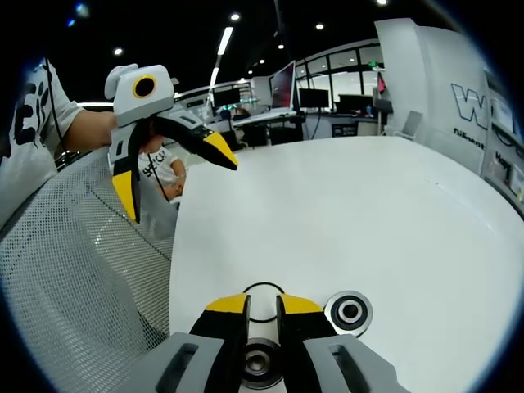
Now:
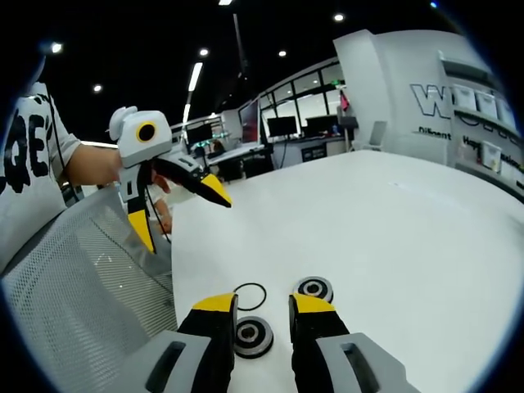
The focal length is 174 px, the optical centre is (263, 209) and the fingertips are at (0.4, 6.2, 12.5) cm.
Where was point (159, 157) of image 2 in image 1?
[158, 115]
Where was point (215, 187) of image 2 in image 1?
[220, 147]
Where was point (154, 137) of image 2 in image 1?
[153, 92]
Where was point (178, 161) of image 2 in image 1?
[179, 119]
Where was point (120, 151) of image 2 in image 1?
[115, 109]
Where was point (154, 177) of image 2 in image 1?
[151, 136]
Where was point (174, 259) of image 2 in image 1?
[178, 228]
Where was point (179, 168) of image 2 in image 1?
[180, 126]
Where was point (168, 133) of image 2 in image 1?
[169, 88]
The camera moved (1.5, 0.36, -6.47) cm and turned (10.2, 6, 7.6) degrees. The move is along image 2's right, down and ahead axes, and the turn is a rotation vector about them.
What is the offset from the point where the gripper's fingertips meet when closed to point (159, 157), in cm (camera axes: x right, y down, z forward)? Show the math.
In image 1: (158, 115)
Lens distortion: too large to triangulate
Depth by eye ≈ 19.9 cm
Right of the camera ≈ -14.2 cm
Down from the camera ≈ -7.1 cm
Offset = (right, down, depth) - fingertips = (-14.2, -7.1, 19.9) - (0.4, 6.2, 12.5) = (-14.6, -13.3, 7.4) cm
If I closed now, would that point be between the fingertips? no
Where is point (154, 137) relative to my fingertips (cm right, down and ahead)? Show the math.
In image 1: (153, 92)
Lens distortion: too large to triangulate
Depth by eye ≈ 17.7 cm
Right of the camera ≈ -14.0 cm
Down from the camera ≈ -9.3 cm
Offset = (right, down, depth) - fingertips = (-14.0, -9.3, 17.7) - (0.4, 6.2, 12.5) = (-14.4, -15.5, 5.2) cm
If I closed now, would that point be between the fingertips? no
